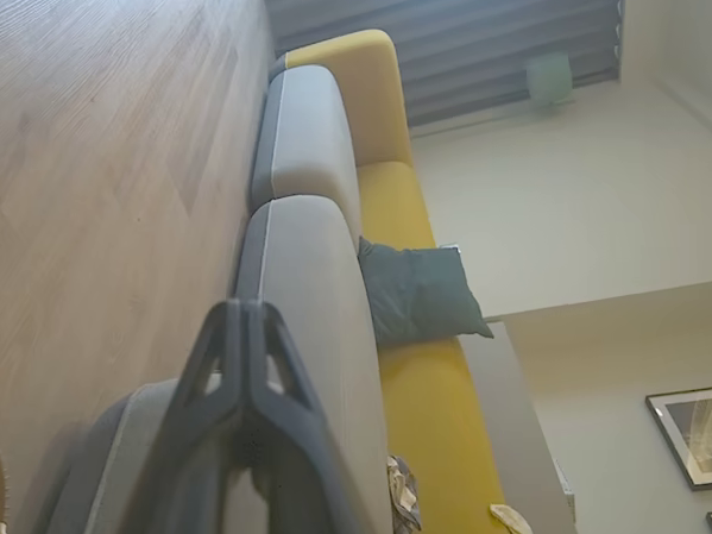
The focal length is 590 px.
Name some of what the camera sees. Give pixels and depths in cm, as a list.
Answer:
- dark cushion (418, 289): 209.9 cm
- seat (312, 278): 155.9 cm

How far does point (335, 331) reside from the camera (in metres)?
1.408

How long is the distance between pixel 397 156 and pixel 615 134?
124.3 cm

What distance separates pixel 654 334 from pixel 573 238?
0.519 metres

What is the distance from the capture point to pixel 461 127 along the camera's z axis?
3765mm

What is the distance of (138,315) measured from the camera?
106.0cm

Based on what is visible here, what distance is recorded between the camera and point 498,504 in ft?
5.403

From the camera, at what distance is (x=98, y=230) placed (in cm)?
95.3

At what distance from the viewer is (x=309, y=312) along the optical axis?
145.5cm

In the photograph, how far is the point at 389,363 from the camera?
1.990 meters

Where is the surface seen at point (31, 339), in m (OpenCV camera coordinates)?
(-0.439, 0.100, 0.731)

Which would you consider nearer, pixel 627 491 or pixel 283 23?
pixel 627 491

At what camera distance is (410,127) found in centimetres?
386.8

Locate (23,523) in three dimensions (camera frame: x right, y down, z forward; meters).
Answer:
(-0.400, 0.313, 0.650)

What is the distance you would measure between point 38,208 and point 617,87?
12.201 ft

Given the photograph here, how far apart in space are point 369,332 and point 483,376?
24.91 inches

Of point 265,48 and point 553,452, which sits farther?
point 265,48

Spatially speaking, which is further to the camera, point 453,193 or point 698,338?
point 453,193
